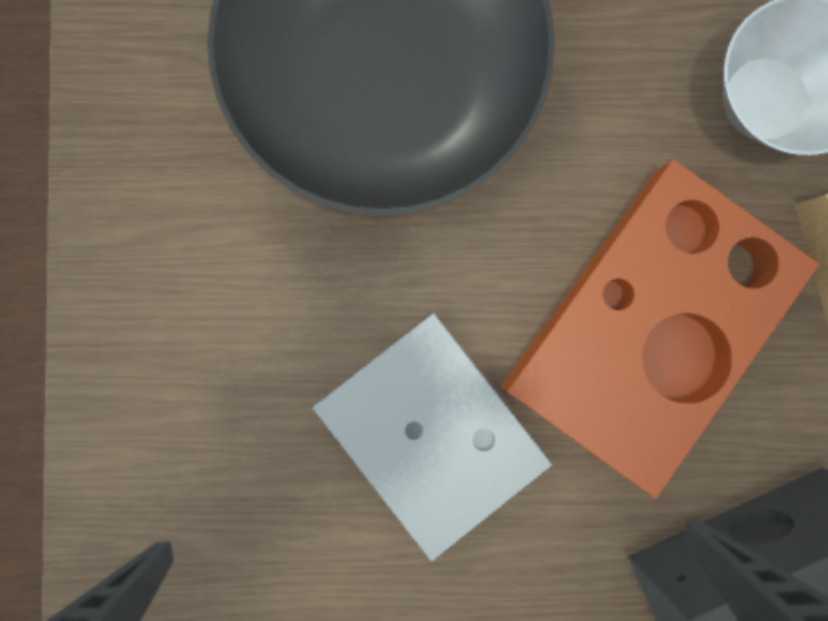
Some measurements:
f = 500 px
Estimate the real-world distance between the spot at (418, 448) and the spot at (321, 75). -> 21 centimeters
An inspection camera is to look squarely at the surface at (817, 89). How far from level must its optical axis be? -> 33°
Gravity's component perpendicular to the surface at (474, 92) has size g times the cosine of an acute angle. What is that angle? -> 21°
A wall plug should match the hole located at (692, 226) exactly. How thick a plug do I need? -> 3 centimeters
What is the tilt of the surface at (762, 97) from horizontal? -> 0°
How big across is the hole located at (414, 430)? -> 1 centimeter
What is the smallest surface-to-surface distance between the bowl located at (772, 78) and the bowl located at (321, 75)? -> 9 centimeters
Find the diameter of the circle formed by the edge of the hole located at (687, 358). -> 5 centimeters
